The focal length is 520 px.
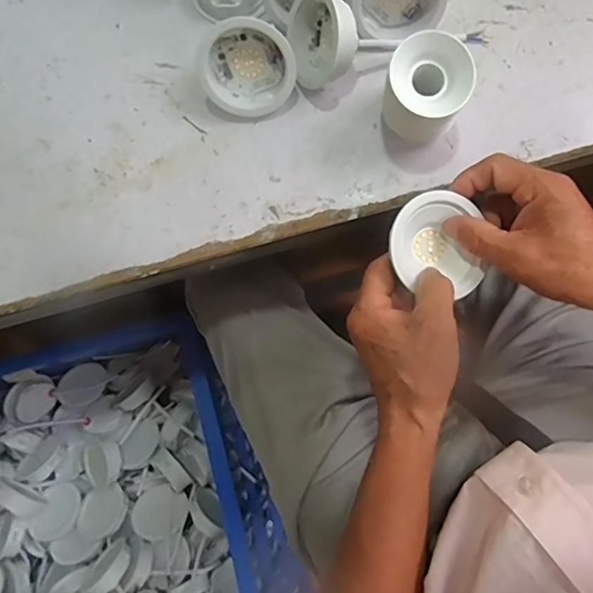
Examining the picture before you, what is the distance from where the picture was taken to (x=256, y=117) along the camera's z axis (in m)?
0.406

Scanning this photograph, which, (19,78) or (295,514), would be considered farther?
(295,514)

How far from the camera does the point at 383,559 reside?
31.4cm

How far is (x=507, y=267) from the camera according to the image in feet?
1.042

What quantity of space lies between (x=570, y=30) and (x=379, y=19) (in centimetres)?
15.7

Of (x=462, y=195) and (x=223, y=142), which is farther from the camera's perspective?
(x=223, y=142)

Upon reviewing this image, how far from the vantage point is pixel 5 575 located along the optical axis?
78.6 centimetres

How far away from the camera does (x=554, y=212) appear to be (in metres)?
0.297

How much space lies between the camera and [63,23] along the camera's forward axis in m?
0.441

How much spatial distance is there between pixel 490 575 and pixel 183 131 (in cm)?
36.7

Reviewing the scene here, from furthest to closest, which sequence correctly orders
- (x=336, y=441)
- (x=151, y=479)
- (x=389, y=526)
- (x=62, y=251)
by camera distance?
(x=151, y=479) > (x=336, y=441) > (x=62, y=251) > (x=389, y=526)

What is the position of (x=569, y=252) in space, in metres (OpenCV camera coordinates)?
(0.164, -0.026, 0.298)

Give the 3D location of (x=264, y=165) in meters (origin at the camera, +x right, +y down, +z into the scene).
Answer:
(-0.025, -0.105, 0.407)

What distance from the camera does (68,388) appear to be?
0.850 m

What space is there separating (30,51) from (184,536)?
640mm

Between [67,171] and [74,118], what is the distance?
0.046m

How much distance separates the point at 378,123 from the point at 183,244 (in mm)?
178

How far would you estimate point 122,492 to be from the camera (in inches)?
30.95

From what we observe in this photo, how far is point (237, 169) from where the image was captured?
0.410 meters

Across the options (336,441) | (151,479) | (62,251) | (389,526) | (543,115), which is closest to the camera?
(389,526)

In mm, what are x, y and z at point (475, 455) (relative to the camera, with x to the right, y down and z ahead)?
(137, 120, 401)

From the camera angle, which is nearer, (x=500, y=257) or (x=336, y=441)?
(x=500, y=257)

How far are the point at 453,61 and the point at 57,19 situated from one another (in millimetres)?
338
